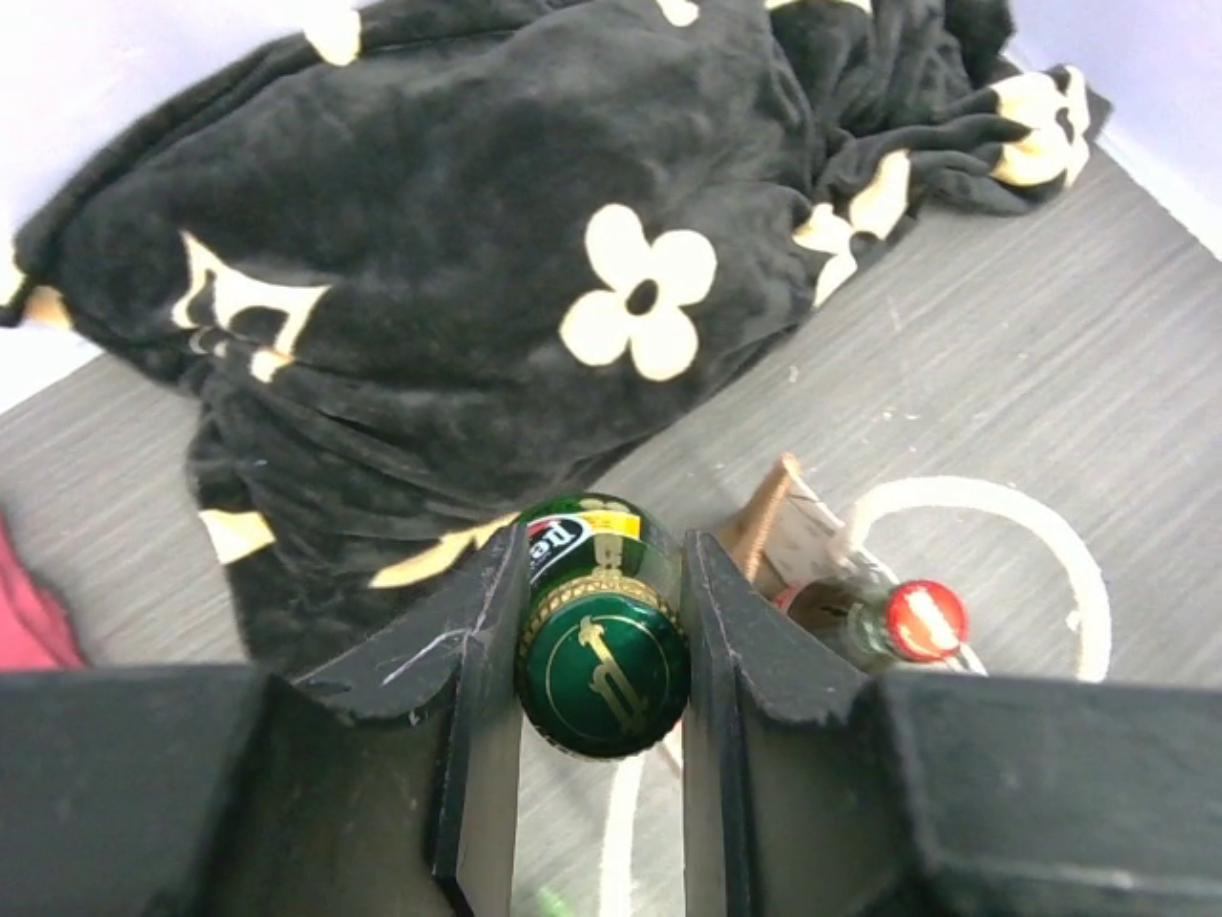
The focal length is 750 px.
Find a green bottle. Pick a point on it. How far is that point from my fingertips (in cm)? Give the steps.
Where the fingertips would meet: pixel (600, 547), depth ≈ 14.9 cm
Green bottle: pixel (596, 539), depth ≈ 13.4 cm
Forward = object depth - fingertip depth = 13.4 - 14.9 = -1.5 cm
Right of the fingertips ≈ 0.0 cm
Down from the fingertips ≈ -0.3 cm
Straight-line distance = sqrt(forward^2 + right^2 + down^2) = sqrt((-1.5)^2 + 0.0^2 + (-0.3)^2) = 1.5 cm
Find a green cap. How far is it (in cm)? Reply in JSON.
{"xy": [575, 688], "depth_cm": 7.4}
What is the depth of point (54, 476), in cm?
51.2
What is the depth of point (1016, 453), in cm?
52.5
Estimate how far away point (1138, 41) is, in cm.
56.9
